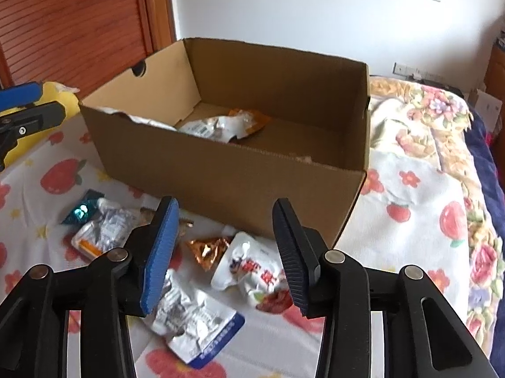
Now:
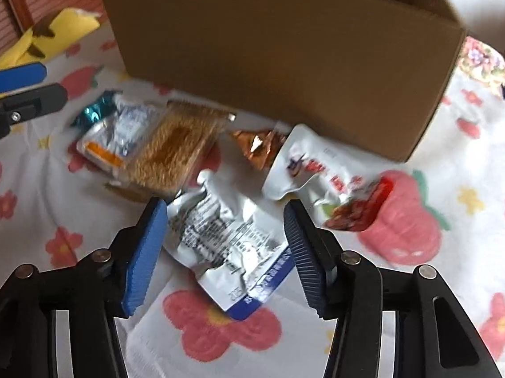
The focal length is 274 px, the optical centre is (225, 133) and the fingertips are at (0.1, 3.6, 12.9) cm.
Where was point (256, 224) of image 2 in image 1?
[206, 306]
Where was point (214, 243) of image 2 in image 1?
[177, 320]
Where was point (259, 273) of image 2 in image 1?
[209, 339]
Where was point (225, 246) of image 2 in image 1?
[185, 323]
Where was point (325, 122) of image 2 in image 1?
[262, 230]
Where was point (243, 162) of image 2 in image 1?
[196, 265]
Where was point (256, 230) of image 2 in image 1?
[206, 311]
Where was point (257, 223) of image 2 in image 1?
[207, 306]
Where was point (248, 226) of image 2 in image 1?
[200, 308]
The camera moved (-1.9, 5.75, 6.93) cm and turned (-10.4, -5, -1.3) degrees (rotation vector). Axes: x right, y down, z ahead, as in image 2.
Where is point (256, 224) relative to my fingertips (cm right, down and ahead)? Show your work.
In image 1: (206, 306)
Lens distortion: too large to triangulate
Depth by eye: about 16.3 cm
Right of the camera: about 1.9 cm
Down from the camera: about 5.7 cm
Offset = (right, down, depth) - fingertips = (1.9, 5.7, 16.3) - (0.1, 3.6, 12.9) = (1.8, 2.1, 3.4) cm
If I closed now, would that point be between the fingertips? no
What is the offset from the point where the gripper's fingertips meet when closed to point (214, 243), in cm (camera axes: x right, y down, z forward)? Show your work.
In image 1: (177, 320)
Lens distortion: too large to triangulate
Depth by eye: about 14.8 cm
Right of the camera: about -0.6 cm
Down from the camera: about 6.3 cm
Offset = (right, down, depth) - fingertips = (-0.6, 6.3, 14.8) - (0.1, 3.6, 12.9) = (-0.7, 2.7, 1.9) cm
If I closed now, would that point be between the fingertips? no
